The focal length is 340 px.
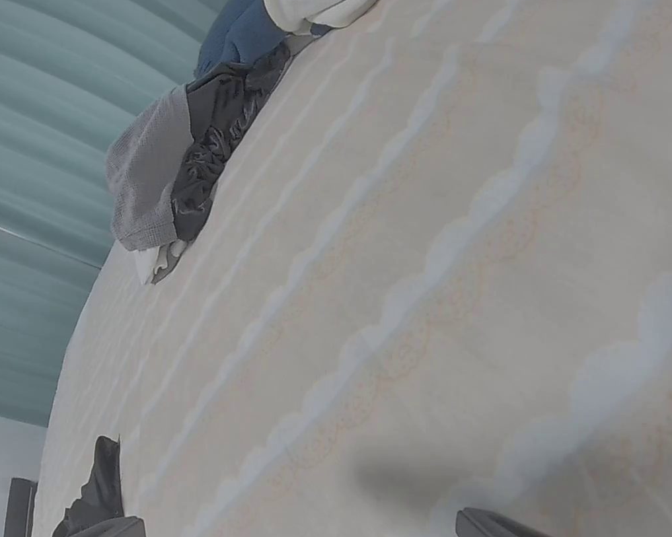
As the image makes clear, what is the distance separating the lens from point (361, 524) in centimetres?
10.1

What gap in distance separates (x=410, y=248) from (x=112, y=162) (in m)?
0.430

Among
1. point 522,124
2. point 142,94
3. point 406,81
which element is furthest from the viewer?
point 142,94

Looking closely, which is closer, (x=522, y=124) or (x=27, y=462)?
(x=522, y=124)

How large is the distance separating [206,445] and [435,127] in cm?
23.0

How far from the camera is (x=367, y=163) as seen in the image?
0.671ft

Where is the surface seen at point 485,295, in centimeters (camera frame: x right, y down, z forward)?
(5.3, 0.8, 11.7)

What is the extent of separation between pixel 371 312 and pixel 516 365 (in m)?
0.067

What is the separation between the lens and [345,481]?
0.378 feet

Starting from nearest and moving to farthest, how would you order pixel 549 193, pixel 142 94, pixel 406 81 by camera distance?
pixel 549 193 < pixel 406 81 < pixel 142 94

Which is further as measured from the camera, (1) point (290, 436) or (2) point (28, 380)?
(2) point (28, 380)

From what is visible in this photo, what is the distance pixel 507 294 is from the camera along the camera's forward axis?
11.2cm

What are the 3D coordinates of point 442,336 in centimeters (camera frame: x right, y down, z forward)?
(3.9, 2.3, 12.1)

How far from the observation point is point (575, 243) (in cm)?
10.3

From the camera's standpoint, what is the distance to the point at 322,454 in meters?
0.129

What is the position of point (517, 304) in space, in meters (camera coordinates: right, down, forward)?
(0.060, 0.010, 0.108)

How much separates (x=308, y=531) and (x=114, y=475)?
30.2cm

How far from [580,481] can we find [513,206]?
9.5 centimetres

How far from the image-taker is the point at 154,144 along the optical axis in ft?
1.200

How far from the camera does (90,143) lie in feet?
4.254

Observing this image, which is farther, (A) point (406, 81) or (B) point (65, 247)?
(B) point (65, 247)

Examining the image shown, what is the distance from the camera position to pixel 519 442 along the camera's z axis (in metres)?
0.086

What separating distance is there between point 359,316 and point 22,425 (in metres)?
3.060
